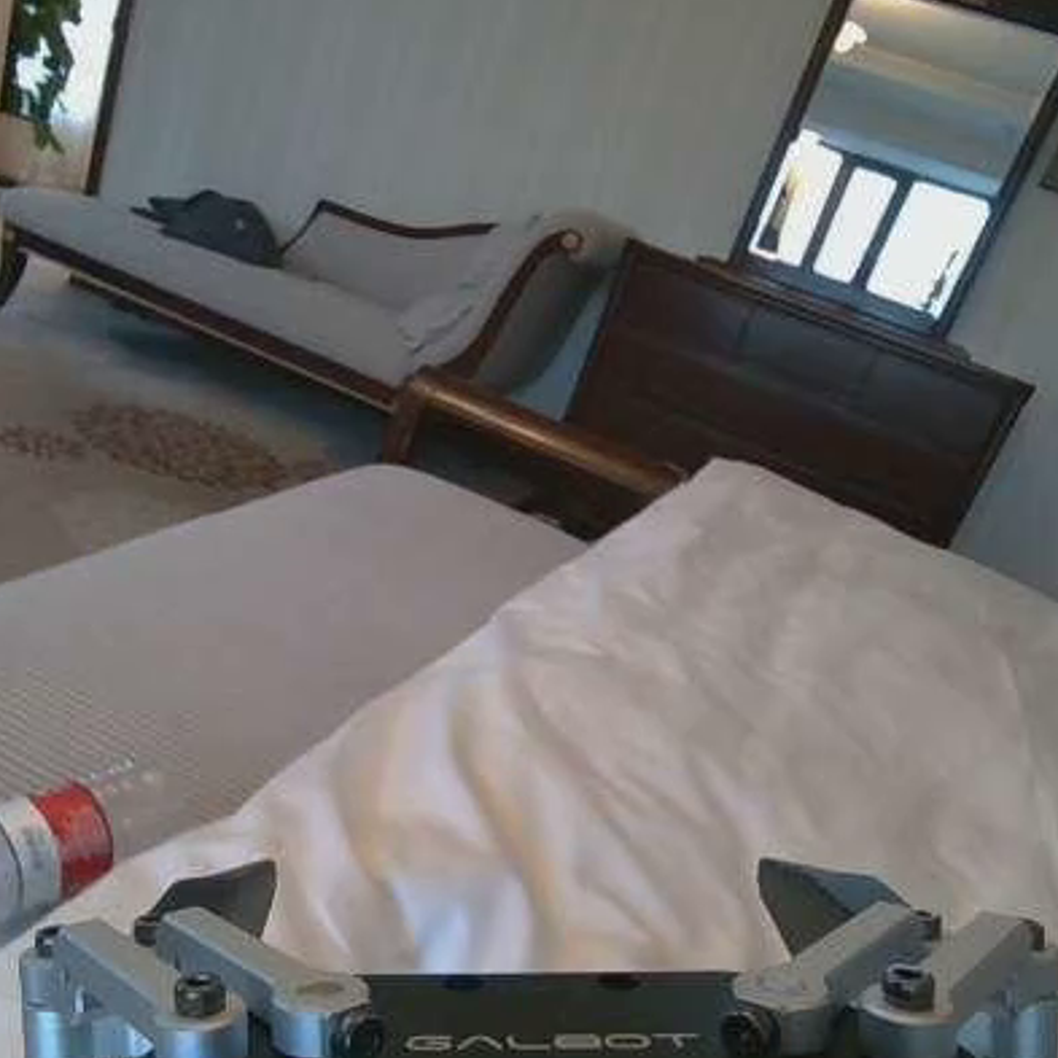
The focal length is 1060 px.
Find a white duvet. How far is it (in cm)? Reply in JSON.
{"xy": [760, 677], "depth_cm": 82.4}
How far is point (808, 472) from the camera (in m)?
2.868
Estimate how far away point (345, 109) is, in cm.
344.2
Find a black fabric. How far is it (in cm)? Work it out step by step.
Pixel: (216, 222)
Endpoints: (150, 199), (275, 241)
Span in pixels = √((275 − 150)² + (241 − 199)²) = 132 px
True span ≈ 44.3 cm
Depth = focal length × true span ÷ span in pixels = 1060 × 44.3 ÷ 132 = 355.7 cm
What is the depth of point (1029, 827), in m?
0.710
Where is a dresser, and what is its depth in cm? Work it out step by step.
Pixel: (717, 362)
Endpoints: (600, 328), (988, 468)
Span in pixels = √((988 − 600)² + (468 − 328)²) = 412 px
True span ≈ 108.5 cm
Depth = focal length × true span ÷ span in pixels = 1060 × 108.5 ÷ 412 = 279.2 cm
